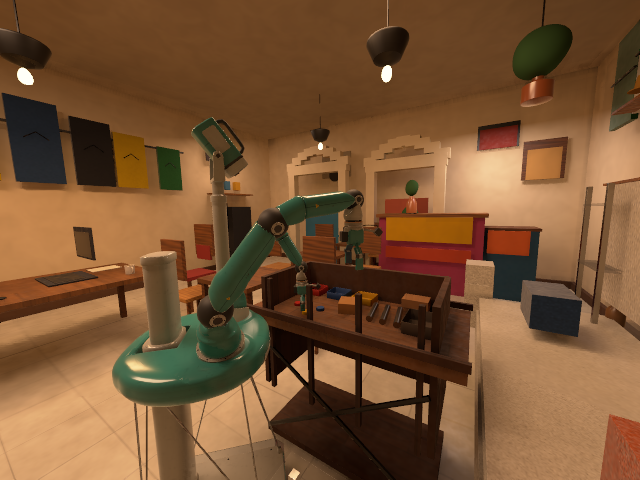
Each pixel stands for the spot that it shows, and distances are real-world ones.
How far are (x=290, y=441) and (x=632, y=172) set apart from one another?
14.370ft

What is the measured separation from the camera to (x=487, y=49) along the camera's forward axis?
3321 millimetres

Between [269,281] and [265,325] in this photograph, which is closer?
[265,325]

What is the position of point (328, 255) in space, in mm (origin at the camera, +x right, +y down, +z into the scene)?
(89, 163, 2604)

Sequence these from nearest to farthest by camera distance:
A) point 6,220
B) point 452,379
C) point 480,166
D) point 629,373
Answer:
point 452,379, point 629,373, point 6,220, point 480,166

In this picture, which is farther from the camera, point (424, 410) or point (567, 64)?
point (567, 64)

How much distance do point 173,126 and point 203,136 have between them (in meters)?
5.313

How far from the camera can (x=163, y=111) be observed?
488.5 cm

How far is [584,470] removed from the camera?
780 mm

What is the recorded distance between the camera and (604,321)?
69.67 inches

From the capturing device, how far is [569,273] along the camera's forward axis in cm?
420.3

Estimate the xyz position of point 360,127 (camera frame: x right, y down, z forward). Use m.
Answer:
(0.954, -2.649, 5.829)

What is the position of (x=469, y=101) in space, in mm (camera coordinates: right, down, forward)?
(2817, -2610, 4665)

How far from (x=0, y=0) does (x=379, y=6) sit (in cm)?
375.6

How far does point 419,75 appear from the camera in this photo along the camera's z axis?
12.937ft

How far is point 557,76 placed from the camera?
4.012 metres

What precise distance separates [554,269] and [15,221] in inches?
327.33

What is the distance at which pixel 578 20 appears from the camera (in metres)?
2.828

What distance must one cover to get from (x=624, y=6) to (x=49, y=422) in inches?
251.54

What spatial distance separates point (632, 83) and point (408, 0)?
2.397 meters

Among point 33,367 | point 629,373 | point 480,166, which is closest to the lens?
point 629,373

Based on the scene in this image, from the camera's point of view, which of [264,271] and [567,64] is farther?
[567,64]

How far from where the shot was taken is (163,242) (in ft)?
8.807
